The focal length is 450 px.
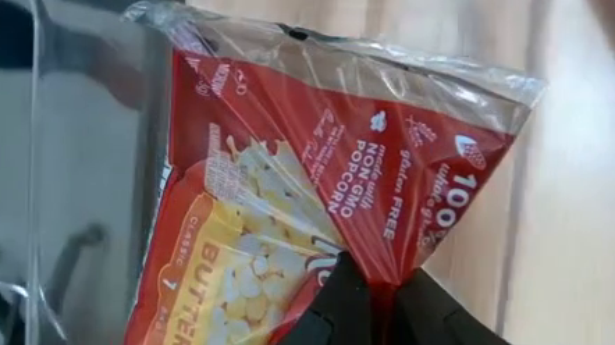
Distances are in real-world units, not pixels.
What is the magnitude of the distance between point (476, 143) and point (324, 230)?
1.58 inches

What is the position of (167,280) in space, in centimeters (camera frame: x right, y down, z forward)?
(-3.9, 3.0, 12.6)

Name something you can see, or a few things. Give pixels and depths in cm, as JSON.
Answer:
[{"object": "red wrapper", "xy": [365, 239], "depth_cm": 9.4}]

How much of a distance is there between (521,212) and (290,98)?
14.7 cm

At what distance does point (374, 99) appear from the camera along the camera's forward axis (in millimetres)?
100

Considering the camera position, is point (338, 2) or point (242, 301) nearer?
point (242, 301)

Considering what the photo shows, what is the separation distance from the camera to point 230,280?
0.118 meters

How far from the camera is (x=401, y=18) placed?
0.724 feet

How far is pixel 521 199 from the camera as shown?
0.206 m

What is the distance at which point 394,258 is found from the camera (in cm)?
9.0

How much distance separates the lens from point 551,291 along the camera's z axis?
20.2 centimetres

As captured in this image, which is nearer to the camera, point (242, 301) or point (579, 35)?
point (242, 301)

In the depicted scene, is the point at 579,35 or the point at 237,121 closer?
the point at 237,121

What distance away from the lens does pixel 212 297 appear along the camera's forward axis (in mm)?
119

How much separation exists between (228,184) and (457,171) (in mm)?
59

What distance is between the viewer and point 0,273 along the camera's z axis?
116.3cm

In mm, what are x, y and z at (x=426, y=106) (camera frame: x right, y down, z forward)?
(25, -14, 95)

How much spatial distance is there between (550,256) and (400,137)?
0.149 meters
